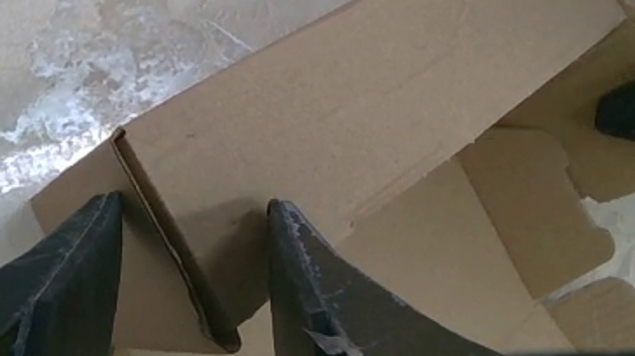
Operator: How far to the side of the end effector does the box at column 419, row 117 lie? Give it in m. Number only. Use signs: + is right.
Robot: 0.057
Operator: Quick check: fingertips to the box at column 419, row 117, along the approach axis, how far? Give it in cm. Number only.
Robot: 3.3
